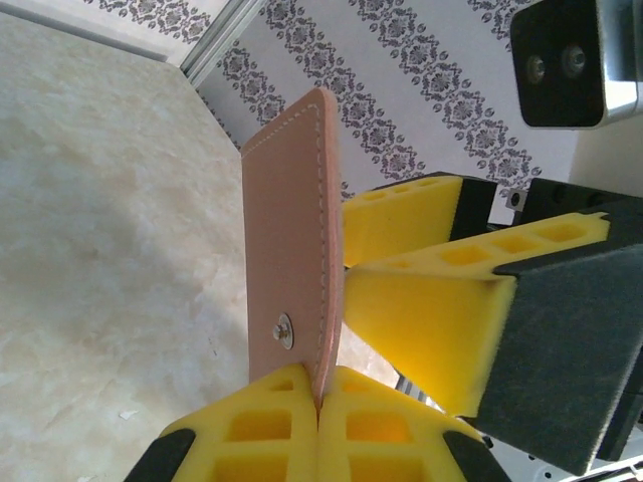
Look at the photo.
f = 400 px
**Question:** What is the depth value of the point at (88, 125)? Reply in plain English.
**Answer:** The depth is 47.3 cm.

**Question:** Find the depth of the point at (148, 427). Reply in plain English.
**Answer:** It's roughly 31.8 cm from the lens.

**Question:** How far does the camera sit from the point at (612, 382)? Reply in plain English.
**Answer:** Somewhere near 8.3 cm.

**Question:** Can you tell me whether the point at (242, 318) or the point at (61, 253) is closer to the camera? Reply in plain English.
**Answer:** The nearer one is the point at (61, 253).

